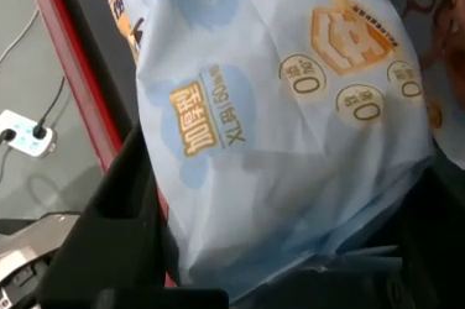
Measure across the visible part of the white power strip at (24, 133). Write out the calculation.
Physical size ≈ 8.9 cm
Opposite edges: (17, 149), (30, 120)
Size in the image = √((30 - 17)² + (149 - 120)²) = 32 px
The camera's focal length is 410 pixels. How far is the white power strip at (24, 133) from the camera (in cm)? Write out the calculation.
Depth = focal length × physical size / size in the image = 410 × 8.9 / 32 = 114.0 cm
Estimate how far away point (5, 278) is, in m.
0.847
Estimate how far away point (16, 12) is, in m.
1.310
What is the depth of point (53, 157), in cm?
114.9
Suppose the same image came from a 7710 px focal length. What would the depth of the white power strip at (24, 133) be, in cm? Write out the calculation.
Depth = focal length × physical size / size in the image = 7710 × 8.9 / 32 = 2144.3 cm
